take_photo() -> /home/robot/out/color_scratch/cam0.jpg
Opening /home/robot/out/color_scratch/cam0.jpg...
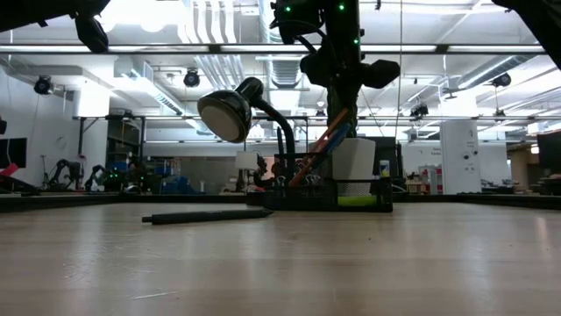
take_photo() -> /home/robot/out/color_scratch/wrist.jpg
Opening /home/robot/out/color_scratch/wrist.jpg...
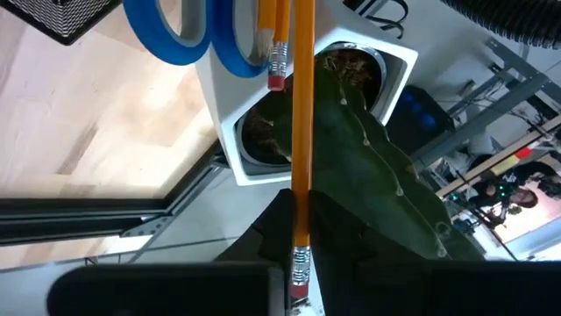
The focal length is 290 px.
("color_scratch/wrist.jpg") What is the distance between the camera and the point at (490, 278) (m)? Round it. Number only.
0.04
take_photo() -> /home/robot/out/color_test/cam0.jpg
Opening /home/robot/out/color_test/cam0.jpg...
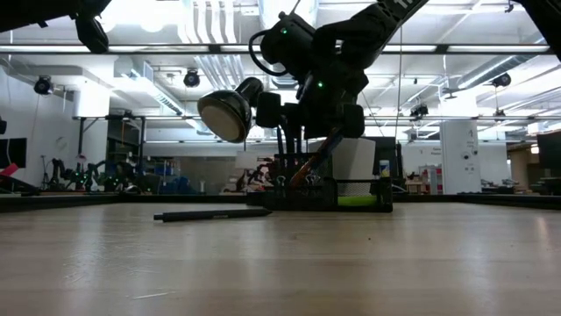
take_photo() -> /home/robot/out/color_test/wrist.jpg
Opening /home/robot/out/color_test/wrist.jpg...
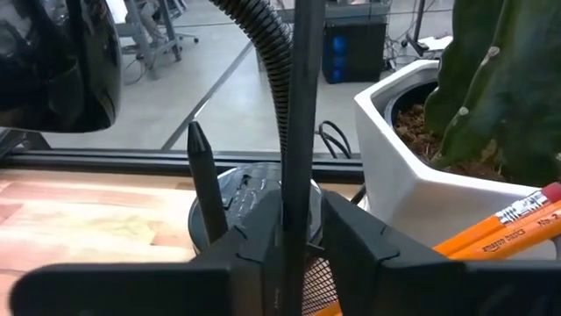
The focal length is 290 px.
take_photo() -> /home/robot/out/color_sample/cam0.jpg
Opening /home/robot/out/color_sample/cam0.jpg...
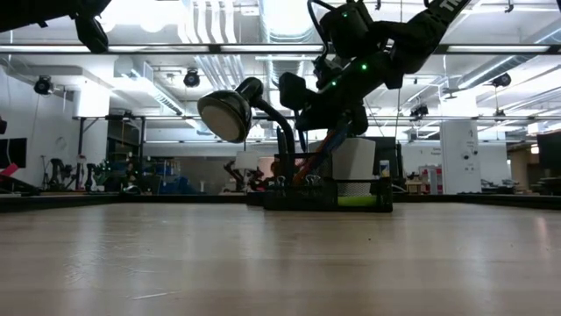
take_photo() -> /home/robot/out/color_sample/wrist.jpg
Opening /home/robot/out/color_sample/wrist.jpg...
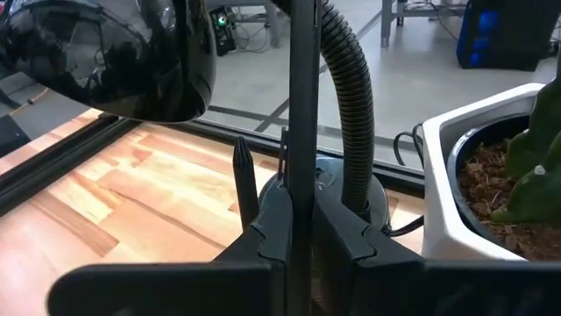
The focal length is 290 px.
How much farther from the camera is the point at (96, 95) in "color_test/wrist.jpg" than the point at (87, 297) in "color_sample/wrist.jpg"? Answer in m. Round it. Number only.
0.12
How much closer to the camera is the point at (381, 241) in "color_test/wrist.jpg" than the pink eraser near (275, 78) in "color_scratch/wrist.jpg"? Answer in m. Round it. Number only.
0.05
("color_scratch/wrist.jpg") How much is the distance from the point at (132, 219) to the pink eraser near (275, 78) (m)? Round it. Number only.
0.40
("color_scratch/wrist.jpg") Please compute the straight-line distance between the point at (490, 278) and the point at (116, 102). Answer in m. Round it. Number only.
0.30
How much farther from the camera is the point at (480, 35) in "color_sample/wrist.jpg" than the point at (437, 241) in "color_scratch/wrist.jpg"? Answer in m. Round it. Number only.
1.71
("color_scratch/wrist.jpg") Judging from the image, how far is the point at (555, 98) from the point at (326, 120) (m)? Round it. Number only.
2.84
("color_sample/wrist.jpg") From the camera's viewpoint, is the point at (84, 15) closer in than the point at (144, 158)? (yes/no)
Yes.
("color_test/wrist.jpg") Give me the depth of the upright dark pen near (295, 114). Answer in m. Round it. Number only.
0.09
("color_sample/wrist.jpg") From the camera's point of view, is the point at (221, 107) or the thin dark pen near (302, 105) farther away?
point at (221, 107)
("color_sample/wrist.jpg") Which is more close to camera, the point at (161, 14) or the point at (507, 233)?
point at (507, 233)
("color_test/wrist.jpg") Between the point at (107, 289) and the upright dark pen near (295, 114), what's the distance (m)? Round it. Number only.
0.07
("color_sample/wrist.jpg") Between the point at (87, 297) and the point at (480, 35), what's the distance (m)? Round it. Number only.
2.39
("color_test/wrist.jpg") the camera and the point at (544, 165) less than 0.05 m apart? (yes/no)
No.
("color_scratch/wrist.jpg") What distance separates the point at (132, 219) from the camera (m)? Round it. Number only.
0.43
